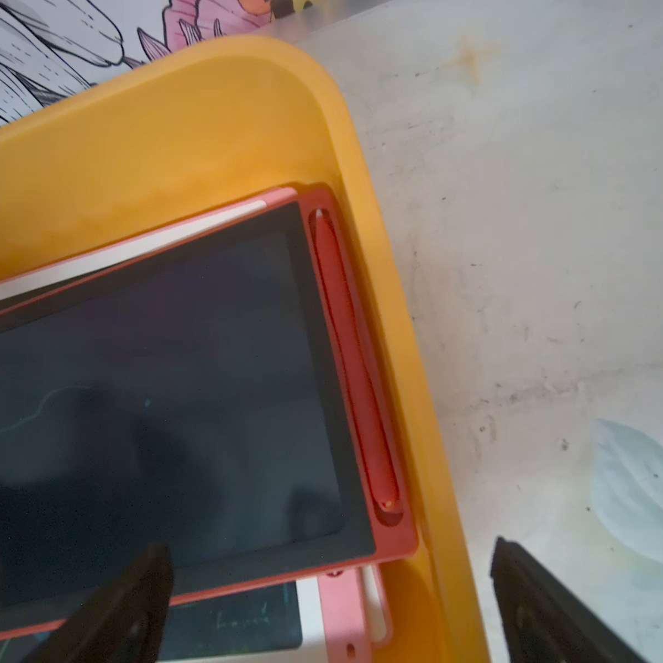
To drop the red tablet at [170, 404] out of the shot soonest, which way should the camera pan, left or right?
right
Suppose the red tablet at [170, 404] and the stylus at [329, 252] trade spots. Would the red tablet at [170, 404] then be the one farther left in the image?
no
